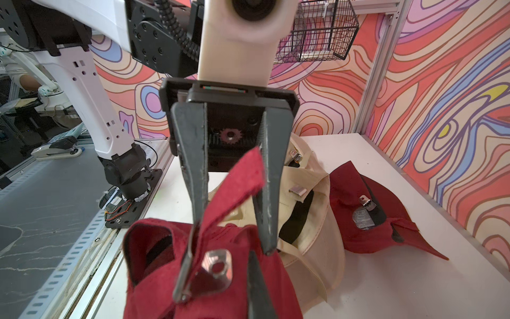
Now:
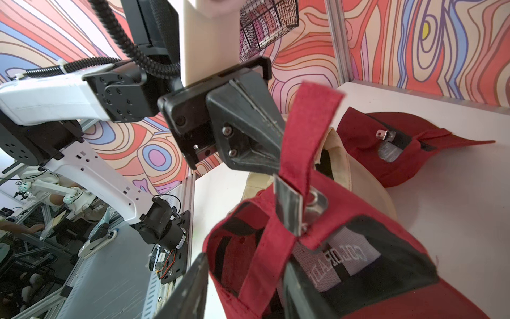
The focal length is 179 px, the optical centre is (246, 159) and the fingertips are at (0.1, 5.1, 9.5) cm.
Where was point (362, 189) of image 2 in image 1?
[326, 241]
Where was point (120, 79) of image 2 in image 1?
[161, 23]
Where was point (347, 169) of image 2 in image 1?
[322, 218]
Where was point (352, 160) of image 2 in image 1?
[329, 210]
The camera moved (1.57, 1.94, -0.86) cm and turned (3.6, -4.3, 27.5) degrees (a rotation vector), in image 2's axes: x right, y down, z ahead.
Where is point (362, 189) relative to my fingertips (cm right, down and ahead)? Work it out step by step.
In image 1: (326, 241)
Lens distortion: small, but non-square pixels can throw off triangulation
Depth by eye ≈ 28.4 cm
Right of the camera ≈ 18.6 cm
Down from the camera ≈ 4.5 cm
Offset = (right, down, depth) - fingertips = (18.6, 4.5, 28.4) - (0.1, 5.1, 9.5) = (18.5, -0.6, 18.9) cm
Between the fingers? no
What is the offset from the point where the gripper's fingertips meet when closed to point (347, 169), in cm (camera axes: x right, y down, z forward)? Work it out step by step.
In image 1: (322, 218)
Lens distortion: small, but non-square pixels can throw off triangulation
Depth by eye ≈ 29.0 cm
Right of the camera ≈ 16.5 cm
Down from the camera ≈ 1.5 cm
Offset = (right, down, depth) - fingertips = (16.5, 1.5, 29.0) - (0.1, 5.1, 9.5) = (16.4, -3.6, 19.5) cm
Between the fingers? no
